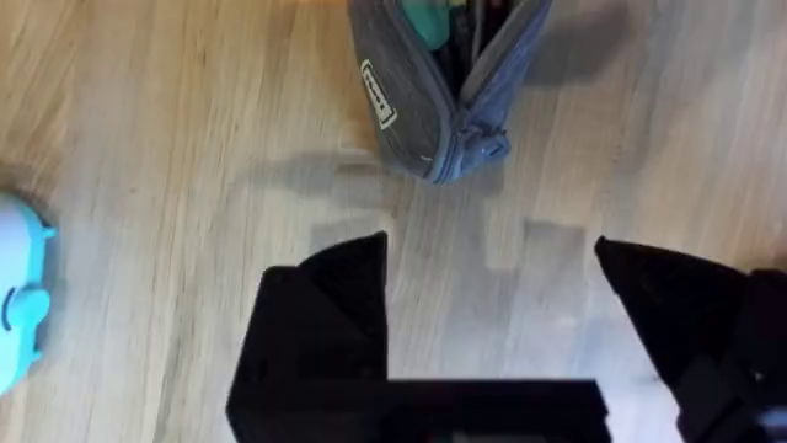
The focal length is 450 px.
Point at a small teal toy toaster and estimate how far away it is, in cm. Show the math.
Location: (26, 234)
Endpoints: (27, 206), (27, 371)
Apparent span = 371 − 206 = 165 px
True span ≈ 11.1 cm
Distance = focal length × true span ÷ apparent span = 450 × 11.1 ÷ 165 = 30.3 cm
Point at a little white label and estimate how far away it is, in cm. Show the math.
Location: (386, 112)
Endpoints: (365, 61), (390, 124)
Apparent span = √((390 − 365)² + (124 − 61)²) = 68 px
True span ≈ 3.8 cm
Distance = focal length × true span ÷ apparent span = 450 × 3.8 ÷ 68 = 25.1 cm
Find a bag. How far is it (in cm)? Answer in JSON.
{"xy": [440, 91], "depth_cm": 22.0}
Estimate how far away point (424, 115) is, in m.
0.235
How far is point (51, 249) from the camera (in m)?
0.310
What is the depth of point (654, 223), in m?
0.308
